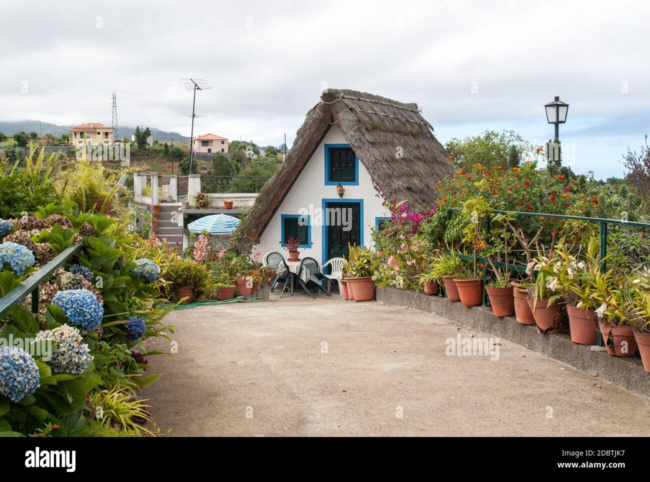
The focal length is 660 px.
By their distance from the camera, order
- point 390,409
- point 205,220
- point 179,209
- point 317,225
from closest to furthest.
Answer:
1. point 390,409
2. point 317,225
3. point 205,220
4. point 179,209

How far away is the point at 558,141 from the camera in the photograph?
493 inches

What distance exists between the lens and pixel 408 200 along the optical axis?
14.7m

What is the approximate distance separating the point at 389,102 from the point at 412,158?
2441 mm

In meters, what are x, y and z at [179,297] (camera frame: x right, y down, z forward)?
(-2.65, 1.03, 11.95)

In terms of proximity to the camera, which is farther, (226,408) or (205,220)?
(205,220)

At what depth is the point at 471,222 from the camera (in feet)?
23.2

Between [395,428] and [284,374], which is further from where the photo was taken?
[284,374]

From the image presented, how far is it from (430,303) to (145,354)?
427 centimetres

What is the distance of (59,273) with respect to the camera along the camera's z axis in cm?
410

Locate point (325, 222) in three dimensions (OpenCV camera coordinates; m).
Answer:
(0.01, -0.48, 16.97)

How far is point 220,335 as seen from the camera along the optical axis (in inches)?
271

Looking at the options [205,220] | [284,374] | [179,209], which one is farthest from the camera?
[179,209]

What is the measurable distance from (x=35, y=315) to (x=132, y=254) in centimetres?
225

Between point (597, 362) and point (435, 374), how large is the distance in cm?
122

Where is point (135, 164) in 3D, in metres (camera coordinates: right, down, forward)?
(-15.65, -6.33, 54.19)

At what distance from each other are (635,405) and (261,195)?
13000mm

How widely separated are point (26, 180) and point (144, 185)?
82.6 ft

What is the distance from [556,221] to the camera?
686 centimetres

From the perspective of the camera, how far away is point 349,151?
54.6 feet

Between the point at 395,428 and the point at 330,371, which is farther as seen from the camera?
the point at 330,371

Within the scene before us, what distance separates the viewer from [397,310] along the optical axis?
8.80 meters

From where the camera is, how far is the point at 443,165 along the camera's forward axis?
1895 cm
